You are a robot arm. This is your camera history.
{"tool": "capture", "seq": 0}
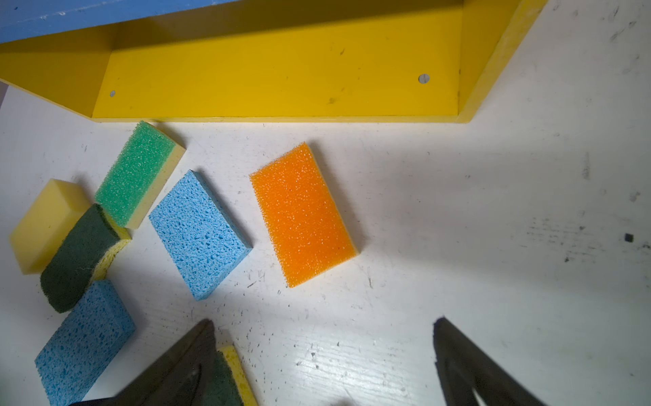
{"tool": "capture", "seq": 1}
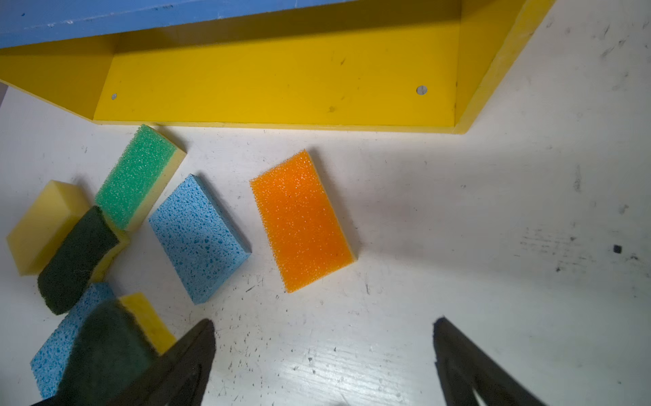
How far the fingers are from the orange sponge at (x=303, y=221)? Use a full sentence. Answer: Measured from the fingertips, the orange sponge at (x=303, y=221) is 13.1 centimeters away.
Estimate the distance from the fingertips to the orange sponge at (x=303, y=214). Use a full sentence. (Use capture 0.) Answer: Measured from the fingertips, the orange sponge at (x=303, y=214) is 12.9 centimeters away.
